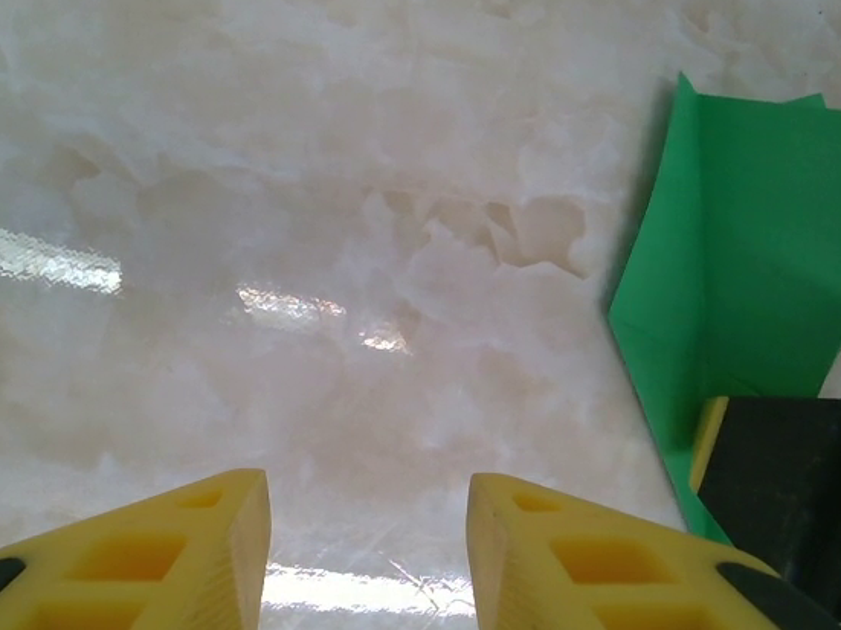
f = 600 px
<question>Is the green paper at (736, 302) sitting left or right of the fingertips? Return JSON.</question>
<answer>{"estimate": "right"}</answer>
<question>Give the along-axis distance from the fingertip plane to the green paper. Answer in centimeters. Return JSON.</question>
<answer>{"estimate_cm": 12.9}</answer>
